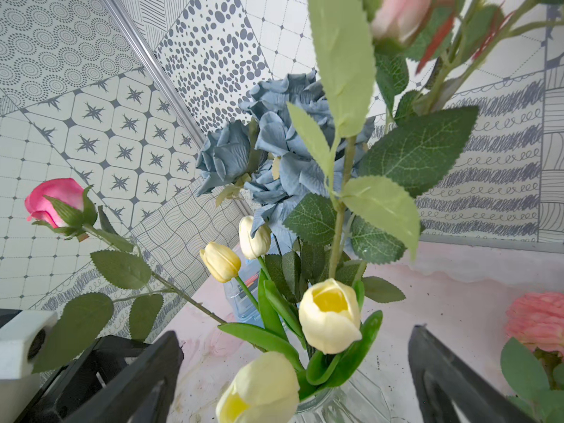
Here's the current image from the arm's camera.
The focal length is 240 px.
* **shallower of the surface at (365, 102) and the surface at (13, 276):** surface at (365, 102)
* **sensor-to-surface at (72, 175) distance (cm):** 60.3
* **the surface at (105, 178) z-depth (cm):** 64.9
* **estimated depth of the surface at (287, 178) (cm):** 17.5
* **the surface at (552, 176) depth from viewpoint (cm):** 33.1
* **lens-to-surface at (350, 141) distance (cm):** 11.0
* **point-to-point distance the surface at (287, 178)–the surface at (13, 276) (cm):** 70.8
